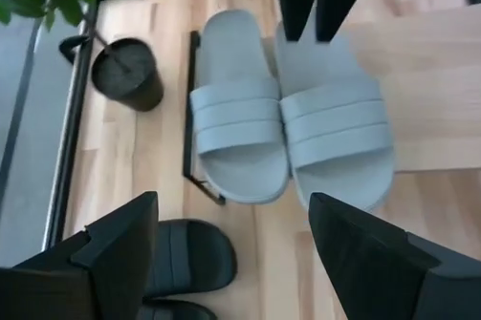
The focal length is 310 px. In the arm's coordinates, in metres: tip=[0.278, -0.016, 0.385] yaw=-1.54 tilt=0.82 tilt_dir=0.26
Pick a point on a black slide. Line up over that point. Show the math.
Black slide: pixel (194, 267)
Where the gripper would land: (277, 274)
Error right in the image ≈ -0.113 m
Error up in the image ≈ 0.007 m
Image right, in the arm's axes = (cos(yaw), sin(yaw)) = (cos(-1.54), sin(-1.54)) = (0.031, -1.000)
Image up, in the arm's axes = (-sin(yaw), cos(yaw)) = (1.000, 0.031)
Move = error right × image right + error up × image up = -0.113 × (0.031, -1.000) + 0.007 × (1.000, 0.031) = (0.003, 0.113) m
Target = tip + move = (0.278, -0.016) + (0.003, 0.113) = (0.281, 0.097) m
Distance to move = √(0.003² + 0.113²) = 0.113 m
Lined up already (within 0.02 m)? 0.113 ≥ 0.02, so no
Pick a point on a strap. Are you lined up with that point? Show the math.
Strap: pixel (245, 89)
Where the gripper would land: (277, 274)
Error right in the image ≈ -0.009 m
Error up in the image ≈ 0.168 m
Image right, in the arm's axes = (cos(yaw), sin(yaw)) = (cos(-1.54), sin(-1.54)) = (0.031, -1.000)
Image up, in the arm's axes = (-sin(yaw), cos(yaw)) = (1.000, 0.031)
Move = error right × image right + error up × image up = -0.009 × (0.031, -1.000) + 0.168 × (1.000, 0.031) = (0.168, 0.014) m
Target = tip + move = (0.278, -0.016) + (0.168, 0.014) = (0.446, -0.002) m
Distance to move = √(0.168² + 0.014²) = 0.169 m
Lined up (within 0.02 m)? 0.169 ≥ 0.02, so no
